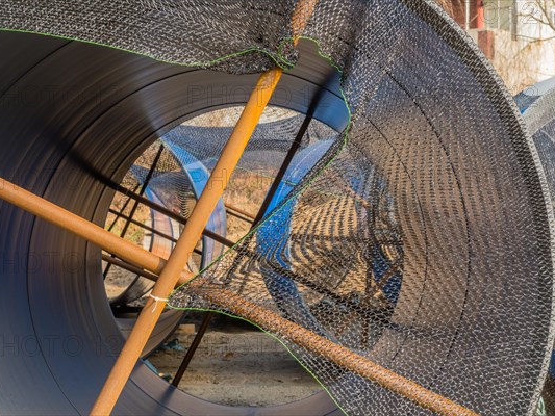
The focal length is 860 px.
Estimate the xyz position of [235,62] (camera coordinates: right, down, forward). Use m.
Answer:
(-0.15, -0.53, 3.17)

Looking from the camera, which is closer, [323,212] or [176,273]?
[176,273]

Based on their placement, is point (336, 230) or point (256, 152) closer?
point (336, 230)

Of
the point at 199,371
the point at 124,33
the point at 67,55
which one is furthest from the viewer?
the point at 199,371

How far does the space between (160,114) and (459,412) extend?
4162 millimetres

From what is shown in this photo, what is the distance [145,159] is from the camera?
1046 cm

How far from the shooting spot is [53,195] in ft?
19.5

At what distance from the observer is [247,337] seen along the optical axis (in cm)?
1025

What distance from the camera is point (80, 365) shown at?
5918 millimetres

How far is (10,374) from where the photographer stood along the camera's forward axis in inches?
184

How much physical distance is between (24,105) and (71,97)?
43cm

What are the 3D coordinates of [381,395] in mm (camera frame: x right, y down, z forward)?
(416, 751, 3430)

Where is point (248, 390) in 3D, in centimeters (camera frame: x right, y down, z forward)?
(-27, 172, 811)

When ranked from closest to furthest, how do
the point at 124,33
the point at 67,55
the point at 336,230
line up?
the point at 124,33
the point at 336,230
the point at 67,55

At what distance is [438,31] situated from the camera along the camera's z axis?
314cm

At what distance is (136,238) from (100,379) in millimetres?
10000

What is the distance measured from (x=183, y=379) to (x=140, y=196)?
186cm

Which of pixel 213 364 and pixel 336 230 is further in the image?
pixel 213 364

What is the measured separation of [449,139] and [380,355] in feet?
3.02

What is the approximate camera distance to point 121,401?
234 inches

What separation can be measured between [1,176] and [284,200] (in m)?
2.67

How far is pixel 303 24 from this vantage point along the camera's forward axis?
119 inches

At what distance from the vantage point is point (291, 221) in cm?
365
